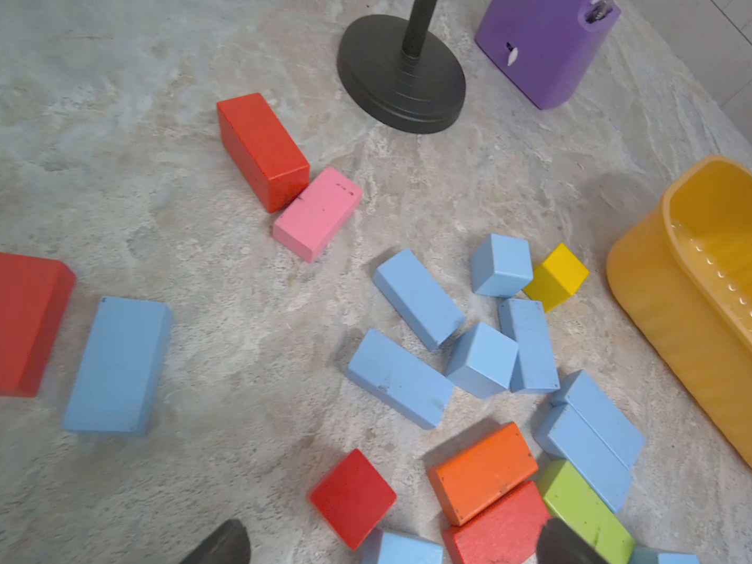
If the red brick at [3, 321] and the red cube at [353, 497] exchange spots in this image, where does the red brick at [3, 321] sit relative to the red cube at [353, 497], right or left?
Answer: right
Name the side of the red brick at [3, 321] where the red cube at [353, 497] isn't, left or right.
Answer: left
